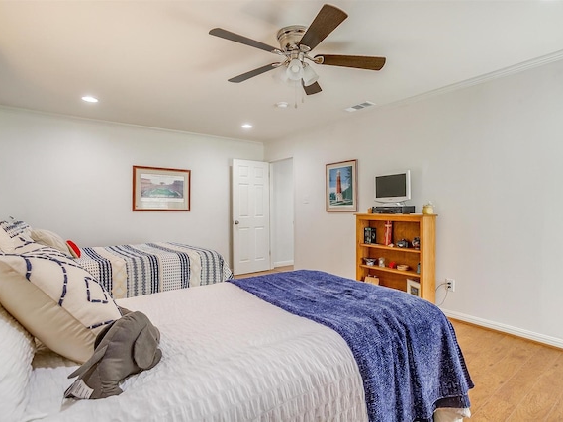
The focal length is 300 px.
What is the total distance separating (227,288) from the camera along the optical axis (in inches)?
78.2

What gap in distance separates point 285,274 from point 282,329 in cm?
101

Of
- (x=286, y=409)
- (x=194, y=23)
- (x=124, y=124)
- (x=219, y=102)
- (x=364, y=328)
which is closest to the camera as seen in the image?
(x=286, y=409)

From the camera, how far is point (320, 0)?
184 cm

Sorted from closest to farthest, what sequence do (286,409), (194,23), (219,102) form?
1. (286,409)
2. (194,23)
3. (219,102)

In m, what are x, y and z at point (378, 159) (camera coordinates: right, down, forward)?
(1.27, -0.67, 3.94)

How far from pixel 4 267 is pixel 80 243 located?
3806 mm

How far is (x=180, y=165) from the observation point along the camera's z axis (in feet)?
16.5

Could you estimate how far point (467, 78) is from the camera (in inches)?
117

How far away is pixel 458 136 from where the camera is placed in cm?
318

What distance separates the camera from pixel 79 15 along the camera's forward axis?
199cm

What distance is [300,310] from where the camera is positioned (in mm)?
1494

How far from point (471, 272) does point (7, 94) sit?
5.31 m

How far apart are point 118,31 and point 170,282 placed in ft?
7.08

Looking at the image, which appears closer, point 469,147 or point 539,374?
point 539,374

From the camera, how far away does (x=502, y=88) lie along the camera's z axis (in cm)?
286

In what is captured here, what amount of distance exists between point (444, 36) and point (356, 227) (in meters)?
2.29

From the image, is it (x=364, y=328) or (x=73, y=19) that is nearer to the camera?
(x=364, y=328)

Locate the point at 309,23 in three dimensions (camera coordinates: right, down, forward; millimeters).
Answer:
(192, -1295, 2081)

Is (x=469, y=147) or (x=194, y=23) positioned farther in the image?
(x=469, y=147)

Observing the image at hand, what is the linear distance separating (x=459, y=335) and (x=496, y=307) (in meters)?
0.48

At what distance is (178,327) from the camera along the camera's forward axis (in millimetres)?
1315

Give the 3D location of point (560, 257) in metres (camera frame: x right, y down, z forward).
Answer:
(2.37, 0.40, 2.52)
